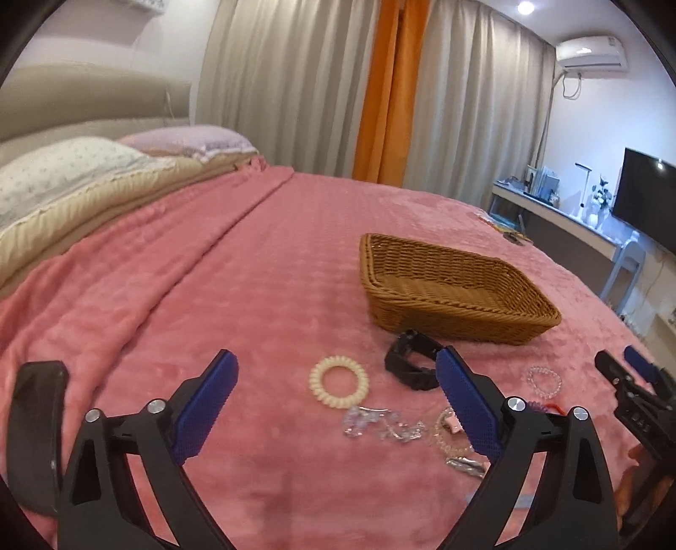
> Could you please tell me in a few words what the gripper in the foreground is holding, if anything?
Nothing, its jaws are open
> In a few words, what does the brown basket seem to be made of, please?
Woven wicker or rattan
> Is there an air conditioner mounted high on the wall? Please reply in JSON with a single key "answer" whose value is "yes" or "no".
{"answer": "yes"}
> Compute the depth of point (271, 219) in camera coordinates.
That's 58.7 centimetres.
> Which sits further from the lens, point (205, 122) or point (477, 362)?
Point (205, 122), it's more distant.
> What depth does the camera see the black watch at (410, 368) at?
It's roughly 22.1 centimetres from the lens.
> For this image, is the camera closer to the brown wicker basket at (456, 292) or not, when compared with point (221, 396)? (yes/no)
no
